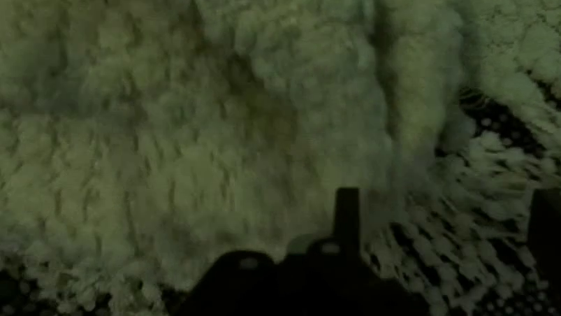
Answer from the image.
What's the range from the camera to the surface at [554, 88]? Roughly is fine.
10 inches.
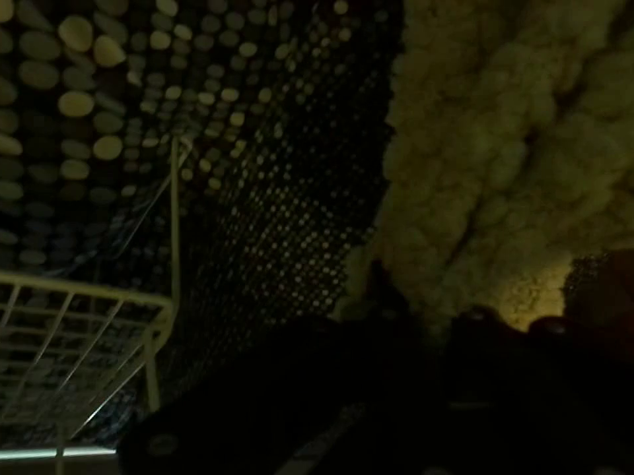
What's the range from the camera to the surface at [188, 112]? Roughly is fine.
14 inches.
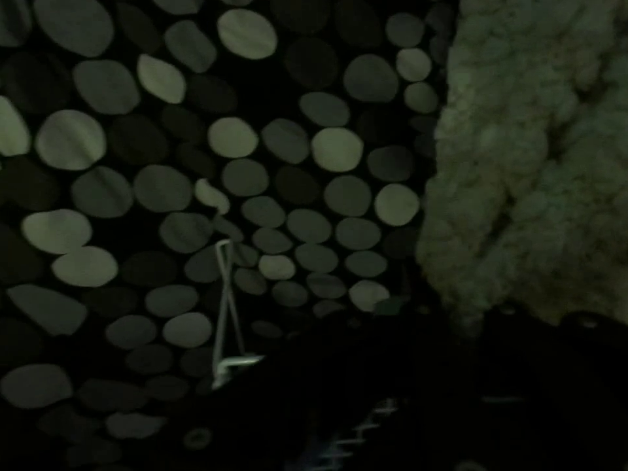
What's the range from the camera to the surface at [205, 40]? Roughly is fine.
15 inches.
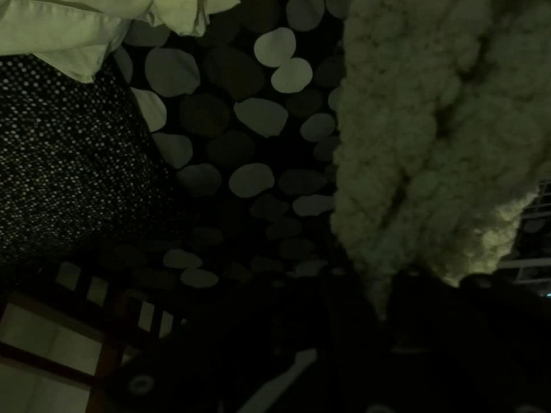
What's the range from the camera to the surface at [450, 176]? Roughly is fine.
5 inches.
